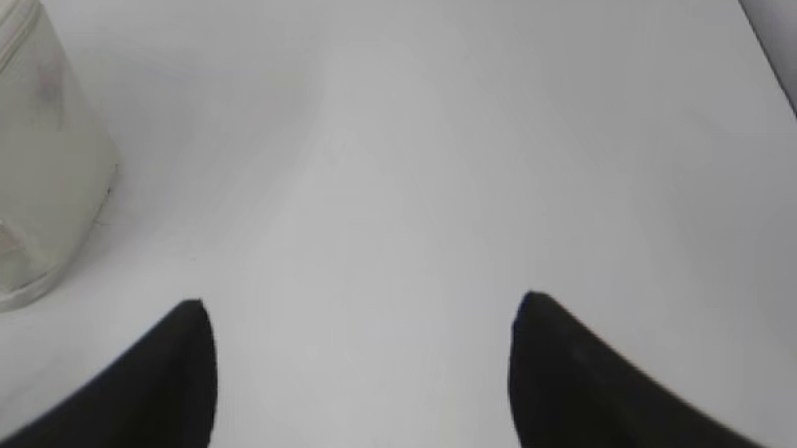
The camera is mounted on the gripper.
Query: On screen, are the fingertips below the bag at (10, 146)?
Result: yes
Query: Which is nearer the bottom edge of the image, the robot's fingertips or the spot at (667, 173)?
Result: the robot's fingertips
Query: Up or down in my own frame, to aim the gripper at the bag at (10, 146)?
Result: down
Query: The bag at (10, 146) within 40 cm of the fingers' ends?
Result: yes
